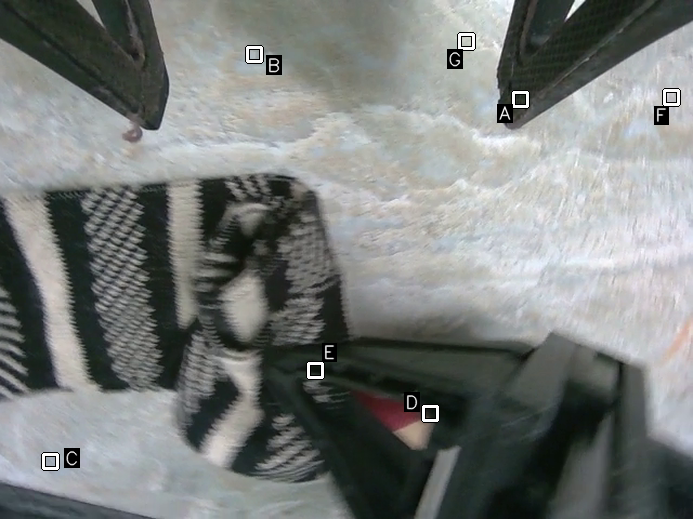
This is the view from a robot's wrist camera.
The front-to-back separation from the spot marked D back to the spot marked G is 0.04 metres.
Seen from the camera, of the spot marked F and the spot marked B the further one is the spot marked F.
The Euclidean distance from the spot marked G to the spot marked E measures 0.11 metres.
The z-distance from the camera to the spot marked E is 0.13 metres.
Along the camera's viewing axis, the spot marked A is 0.08 metres out.
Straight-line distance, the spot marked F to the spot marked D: 0.15 metres.
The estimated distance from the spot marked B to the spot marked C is 0.21 metres.
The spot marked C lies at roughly 0.20 metres from the camera.
